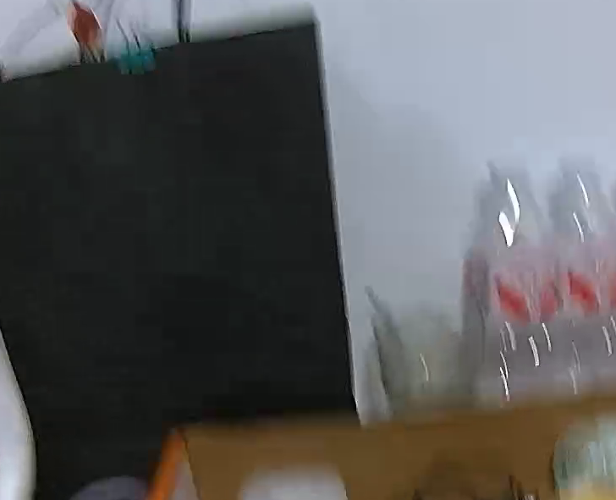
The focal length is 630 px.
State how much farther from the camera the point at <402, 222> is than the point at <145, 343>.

4.2 in

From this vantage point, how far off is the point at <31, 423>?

15.9 in

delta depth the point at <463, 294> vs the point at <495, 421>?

4.9 in

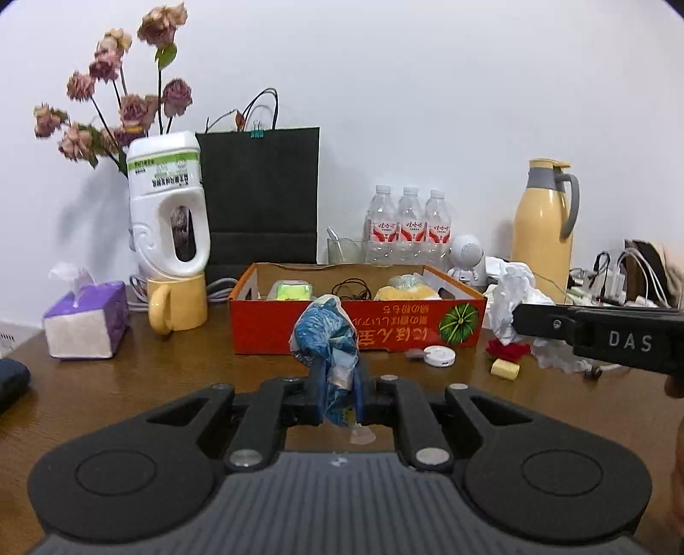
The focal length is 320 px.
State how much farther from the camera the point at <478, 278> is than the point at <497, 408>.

26.9 in

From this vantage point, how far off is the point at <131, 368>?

12.2 in

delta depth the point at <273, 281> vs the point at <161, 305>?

8.1 in

